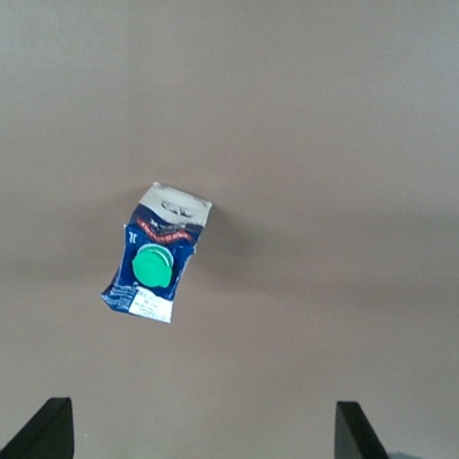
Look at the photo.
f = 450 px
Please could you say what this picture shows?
The picture shows a blue and white carton with a green cap on a plain surface, with a pair of dark gripper fingers at the bottom edge.
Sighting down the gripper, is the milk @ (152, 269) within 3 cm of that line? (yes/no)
no
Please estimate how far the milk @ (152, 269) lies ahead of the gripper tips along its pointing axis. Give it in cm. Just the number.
21.1
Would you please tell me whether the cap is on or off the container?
It is on.
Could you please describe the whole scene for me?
A small blue and white carton with a round green cap sits on a plain, greyish-beige surface. Soft shadows spread out to either side of it. Two dark gripper fingers reach in from the bottom edge of the picture.
